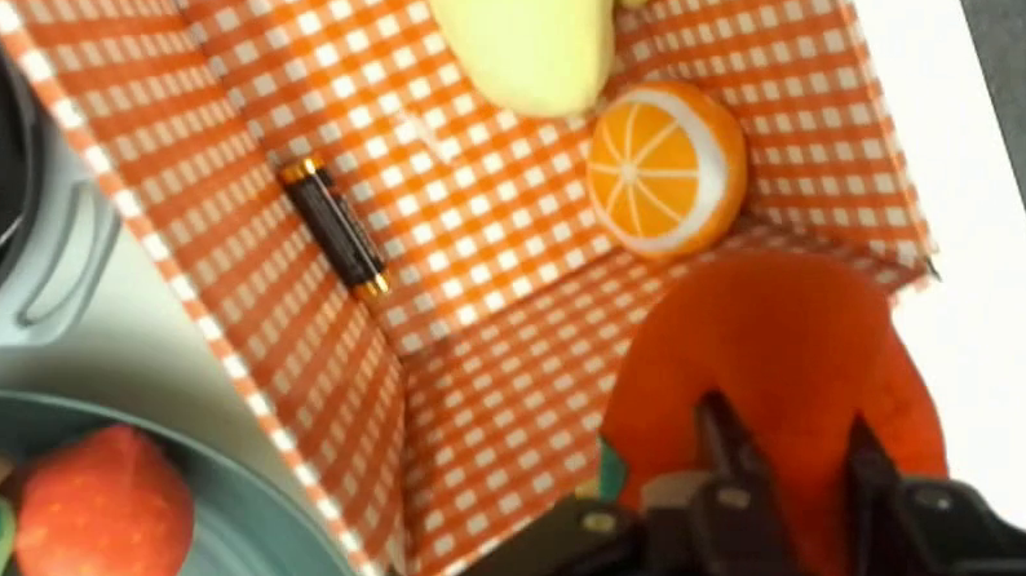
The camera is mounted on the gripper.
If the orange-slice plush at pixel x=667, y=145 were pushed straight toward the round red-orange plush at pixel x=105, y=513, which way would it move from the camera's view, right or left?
Left
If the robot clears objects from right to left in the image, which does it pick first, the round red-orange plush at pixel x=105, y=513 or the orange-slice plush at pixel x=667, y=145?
The orange-slice plush
